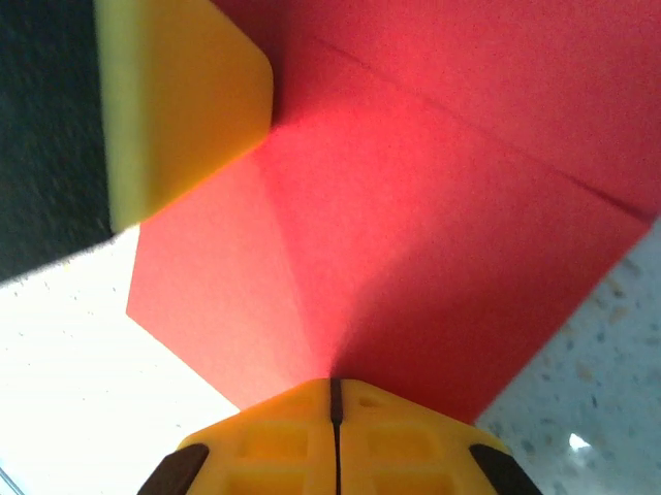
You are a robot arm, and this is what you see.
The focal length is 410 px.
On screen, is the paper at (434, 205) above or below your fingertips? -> Above.
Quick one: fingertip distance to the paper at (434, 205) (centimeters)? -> 5.1 centimeters.
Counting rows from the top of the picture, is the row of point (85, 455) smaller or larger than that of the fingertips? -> Larger.
